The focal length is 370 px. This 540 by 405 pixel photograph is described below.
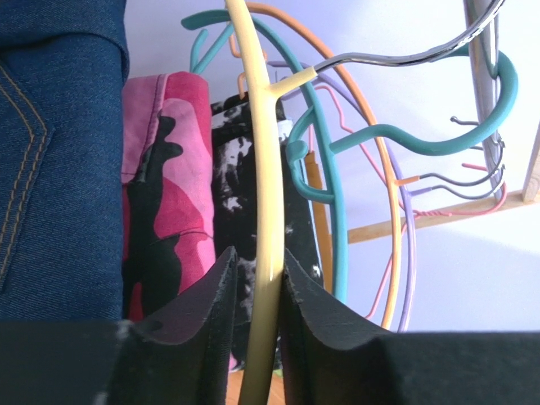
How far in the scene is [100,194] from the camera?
0.175 metres

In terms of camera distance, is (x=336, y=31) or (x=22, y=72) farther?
(x=336, y=31)

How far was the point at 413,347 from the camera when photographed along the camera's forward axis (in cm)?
3.2

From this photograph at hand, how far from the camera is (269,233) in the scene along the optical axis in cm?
11.0

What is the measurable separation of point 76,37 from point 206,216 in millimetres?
126

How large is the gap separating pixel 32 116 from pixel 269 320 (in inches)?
6.35

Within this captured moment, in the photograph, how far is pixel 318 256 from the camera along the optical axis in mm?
329

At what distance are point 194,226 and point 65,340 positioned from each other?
0.198 meters

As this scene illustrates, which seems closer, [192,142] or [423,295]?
[192,142]

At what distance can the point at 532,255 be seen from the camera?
0.764 m

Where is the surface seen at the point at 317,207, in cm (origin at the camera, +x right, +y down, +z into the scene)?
(6.4, 0.7, 50.0)

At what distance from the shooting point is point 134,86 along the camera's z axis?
0.286 m

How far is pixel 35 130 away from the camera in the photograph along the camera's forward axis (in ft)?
0.581

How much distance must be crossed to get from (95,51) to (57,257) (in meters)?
0.117

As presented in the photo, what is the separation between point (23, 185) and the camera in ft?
0.550

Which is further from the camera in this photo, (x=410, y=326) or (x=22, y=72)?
(x=410, y=326)

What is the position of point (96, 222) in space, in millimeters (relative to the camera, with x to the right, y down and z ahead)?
(-82, 9, 170)

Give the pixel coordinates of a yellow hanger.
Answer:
(266, 168)
